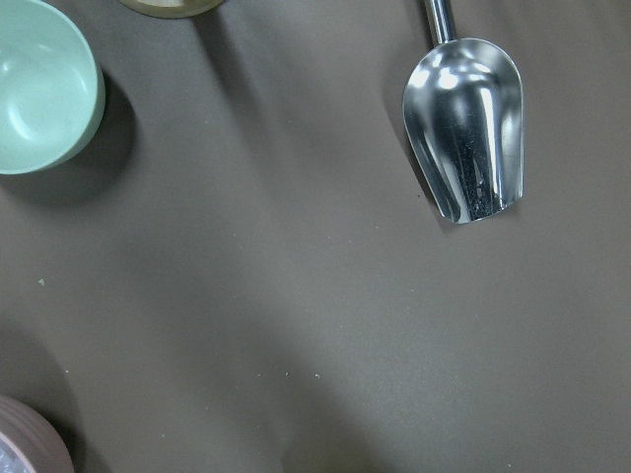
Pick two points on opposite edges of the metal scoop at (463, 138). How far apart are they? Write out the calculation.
Physical span ≈ 14.5 cm
Endpoints: (461, 40), (465, 222)
Apparent span = sqrt((465 - 461)^2 + (222 - 40)^2) = 182 px
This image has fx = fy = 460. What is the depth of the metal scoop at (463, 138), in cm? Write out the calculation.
Depth = focal length * physical span / apparent span = 460 * 14.5 / 182 = 36.6 cm
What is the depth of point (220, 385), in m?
0.403
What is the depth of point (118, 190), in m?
0.397
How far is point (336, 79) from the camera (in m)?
0.395
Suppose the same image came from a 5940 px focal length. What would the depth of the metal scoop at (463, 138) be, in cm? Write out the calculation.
Depth = focal length * physical span / apparent span = 5940 * 14.5 / 182 = 473.2 cm
